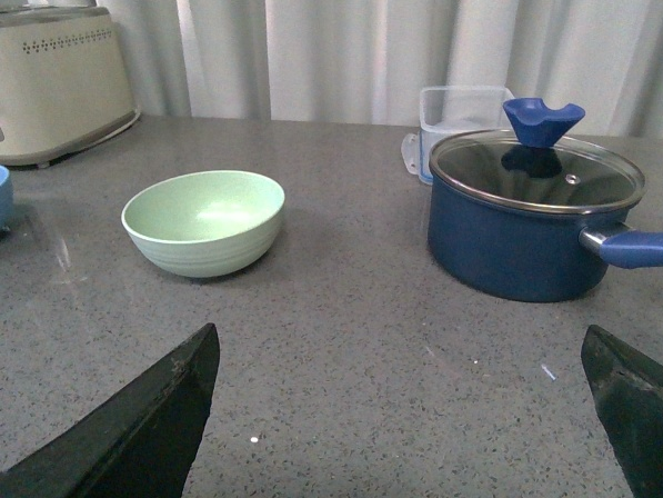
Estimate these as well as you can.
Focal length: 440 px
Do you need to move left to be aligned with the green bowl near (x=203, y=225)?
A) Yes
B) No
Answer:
A
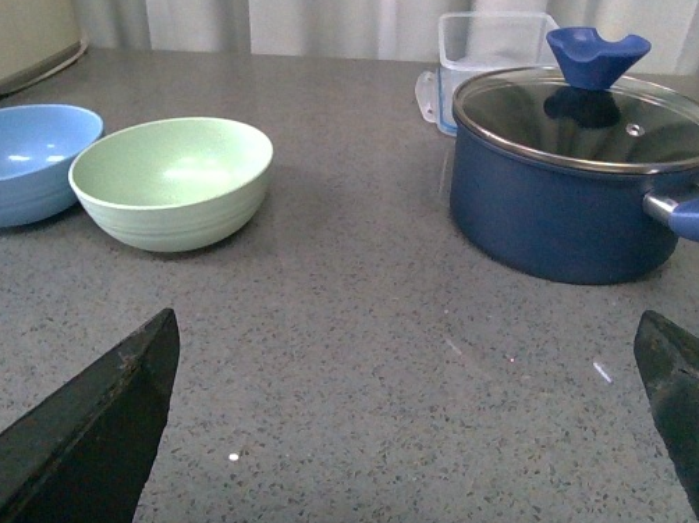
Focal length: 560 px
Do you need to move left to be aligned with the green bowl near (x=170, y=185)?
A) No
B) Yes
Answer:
B
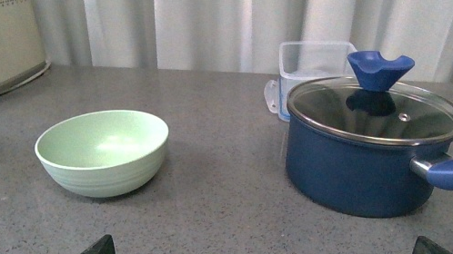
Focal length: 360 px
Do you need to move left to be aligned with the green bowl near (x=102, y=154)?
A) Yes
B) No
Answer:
A
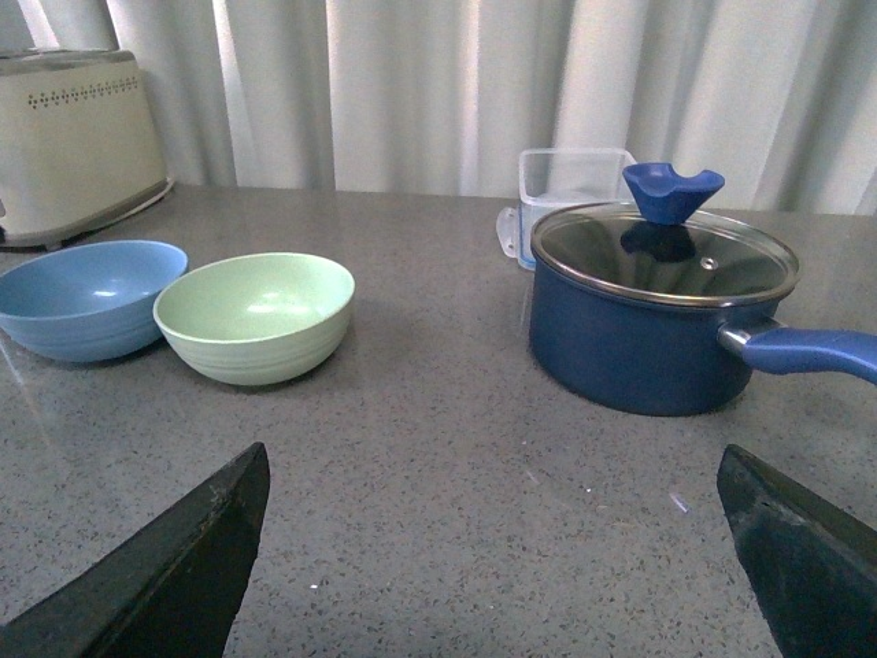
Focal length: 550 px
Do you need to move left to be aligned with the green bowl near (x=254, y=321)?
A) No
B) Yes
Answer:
B
